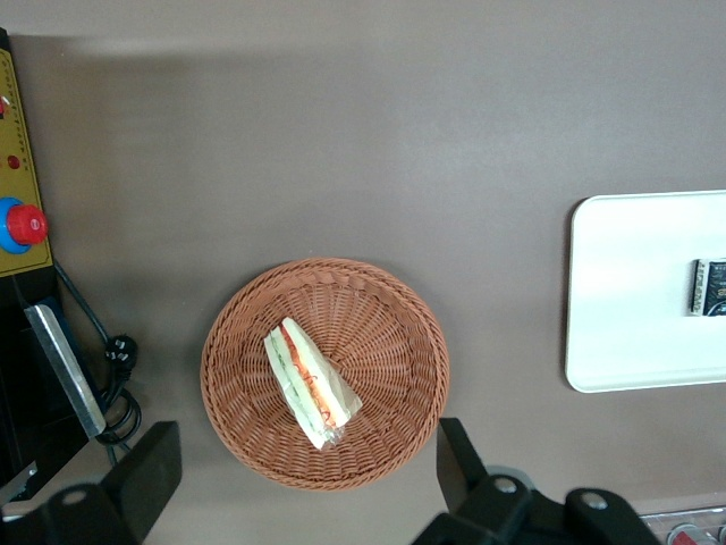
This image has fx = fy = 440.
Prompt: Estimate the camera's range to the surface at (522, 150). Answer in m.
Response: Approximately 0.541 m.

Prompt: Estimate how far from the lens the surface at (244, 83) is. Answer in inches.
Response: Approximately 19.9 in.

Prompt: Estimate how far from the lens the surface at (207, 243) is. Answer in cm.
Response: Approximately 53.5 cm.

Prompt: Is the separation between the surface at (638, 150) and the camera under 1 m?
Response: Yes.

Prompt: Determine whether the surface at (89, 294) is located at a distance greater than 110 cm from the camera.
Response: No.

